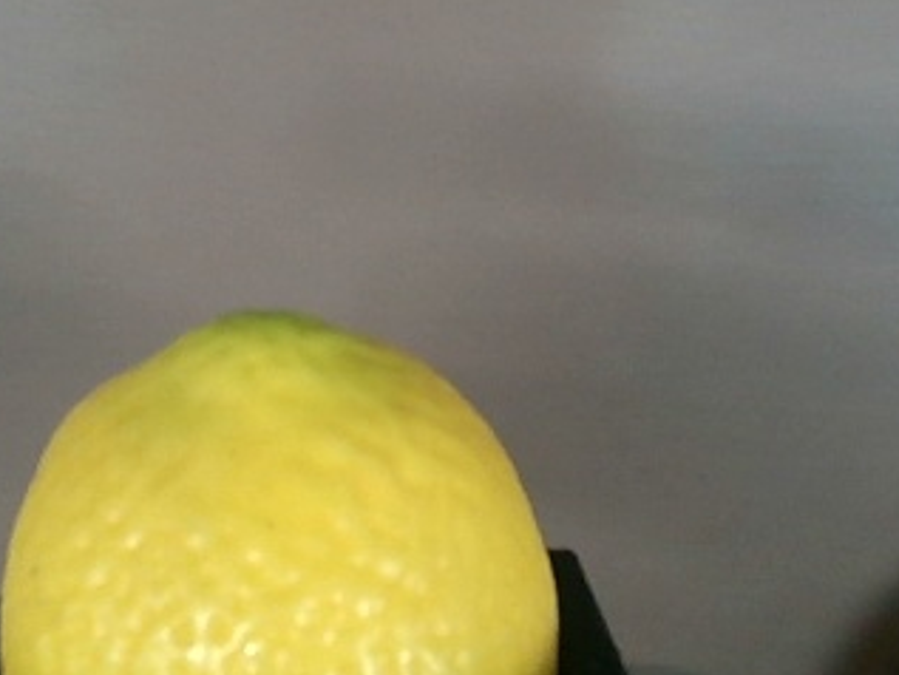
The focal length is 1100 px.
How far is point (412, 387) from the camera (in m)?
0.13
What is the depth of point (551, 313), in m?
0.32
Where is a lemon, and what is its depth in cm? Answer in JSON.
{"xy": [276, 639], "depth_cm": 10.9}
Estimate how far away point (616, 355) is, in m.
0.32
